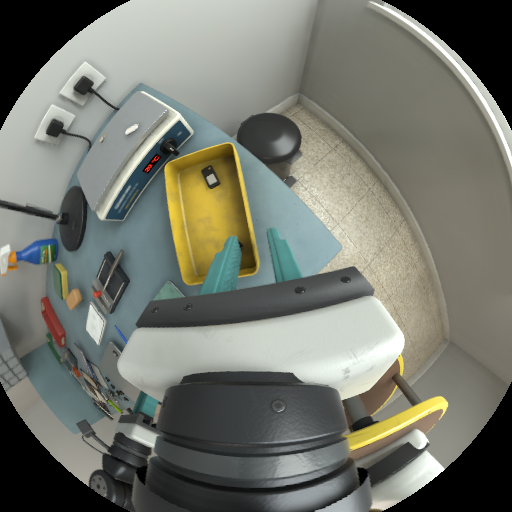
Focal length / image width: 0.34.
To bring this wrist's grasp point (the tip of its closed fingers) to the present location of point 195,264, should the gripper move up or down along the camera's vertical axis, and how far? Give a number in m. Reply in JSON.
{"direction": "down", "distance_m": 0.027}

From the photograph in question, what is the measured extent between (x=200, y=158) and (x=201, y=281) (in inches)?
6.59

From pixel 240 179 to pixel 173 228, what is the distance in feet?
0.340

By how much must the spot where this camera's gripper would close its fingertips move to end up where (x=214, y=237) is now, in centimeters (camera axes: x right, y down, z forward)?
(-5.5, -1.1, 5.0)

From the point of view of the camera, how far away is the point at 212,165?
0.726 feet

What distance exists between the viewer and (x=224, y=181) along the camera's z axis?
0.224 m

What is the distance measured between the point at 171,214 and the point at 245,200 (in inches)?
3.85

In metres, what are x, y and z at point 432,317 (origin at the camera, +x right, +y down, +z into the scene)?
(1.697, 0.591, 0.943)

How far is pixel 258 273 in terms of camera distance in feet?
0.791

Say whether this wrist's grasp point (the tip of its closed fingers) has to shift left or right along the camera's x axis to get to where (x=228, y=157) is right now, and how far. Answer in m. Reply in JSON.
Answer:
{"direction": "left", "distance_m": 0.037}

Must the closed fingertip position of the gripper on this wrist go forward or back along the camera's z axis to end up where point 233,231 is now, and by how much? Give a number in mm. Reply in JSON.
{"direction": "forward", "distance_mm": 47}

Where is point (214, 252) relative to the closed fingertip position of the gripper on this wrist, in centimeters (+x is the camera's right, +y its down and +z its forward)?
(-5.6, 1.0, 5.3)

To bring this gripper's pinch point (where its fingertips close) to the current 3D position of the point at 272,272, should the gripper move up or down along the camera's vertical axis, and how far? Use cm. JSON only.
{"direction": "down", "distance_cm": 3.8}

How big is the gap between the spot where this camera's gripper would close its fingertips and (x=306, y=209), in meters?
0.097

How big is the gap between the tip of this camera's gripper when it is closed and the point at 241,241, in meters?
0.052

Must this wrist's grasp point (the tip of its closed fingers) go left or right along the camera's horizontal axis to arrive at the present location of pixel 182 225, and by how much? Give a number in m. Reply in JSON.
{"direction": "left", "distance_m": 0.102}

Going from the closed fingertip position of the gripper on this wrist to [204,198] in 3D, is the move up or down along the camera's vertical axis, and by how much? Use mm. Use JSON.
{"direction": "up", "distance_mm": 67}

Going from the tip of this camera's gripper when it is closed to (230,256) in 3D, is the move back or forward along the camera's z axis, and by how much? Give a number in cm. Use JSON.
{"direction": "back", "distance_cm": 4.6}

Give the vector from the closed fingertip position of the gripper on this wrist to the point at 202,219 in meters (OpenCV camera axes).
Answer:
(-0.073, -0.037, 0.047)

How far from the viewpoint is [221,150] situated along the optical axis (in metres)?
0.196
